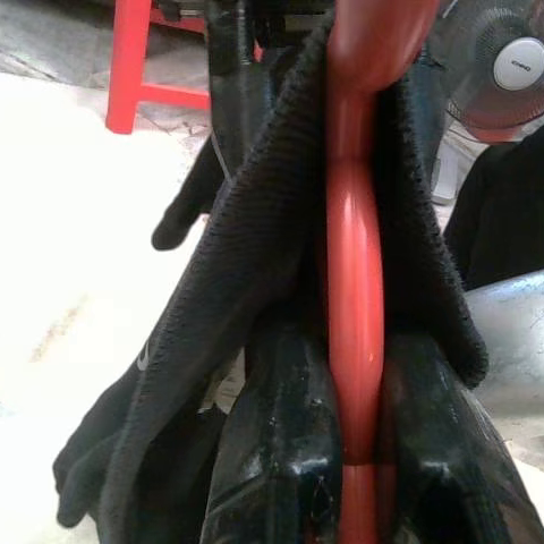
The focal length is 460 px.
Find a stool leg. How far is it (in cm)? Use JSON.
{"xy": [119, 108], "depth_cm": 99.8}
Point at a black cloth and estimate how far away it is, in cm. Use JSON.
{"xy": [245, 265], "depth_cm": 7.3}
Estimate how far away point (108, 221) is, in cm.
92.1
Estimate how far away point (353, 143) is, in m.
0.07
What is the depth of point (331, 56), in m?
0.06
